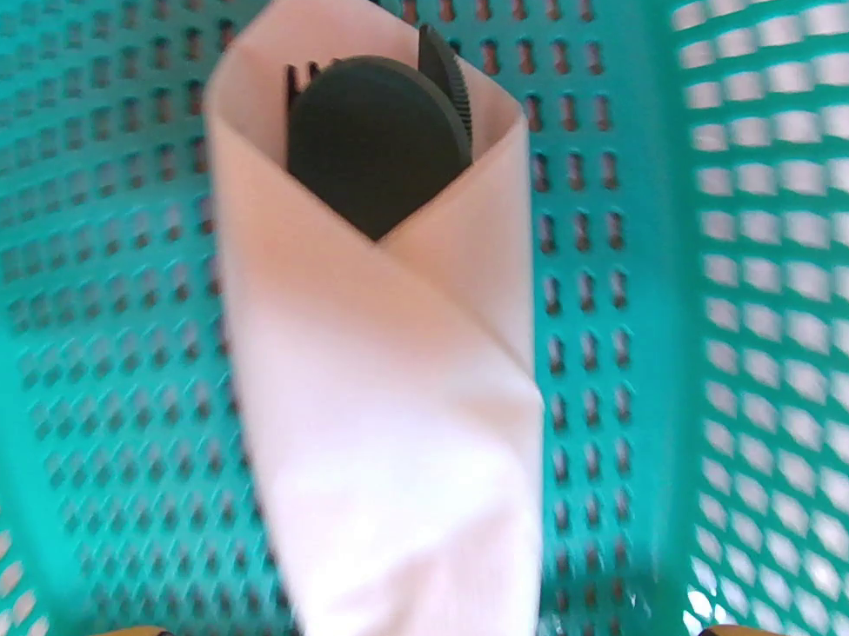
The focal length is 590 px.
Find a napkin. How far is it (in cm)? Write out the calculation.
Location: (391, 406)
Opposite edges: (236, 389), (533, 363)
Apparent size = √((533 - 236)² + (389 - 363)²) = 298 px
Actual size ≈ 6.1 cm
Distance from the camera = focal length × actual size / apparent size = 590 × 6.1 / 298 = 12.1 cm
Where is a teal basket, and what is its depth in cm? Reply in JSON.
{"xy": [743, 88], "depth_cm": 10.7}
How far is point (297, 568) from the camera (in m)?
0.133
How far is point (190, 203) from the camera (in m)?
0.132
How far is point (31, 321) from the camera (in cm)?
13.5
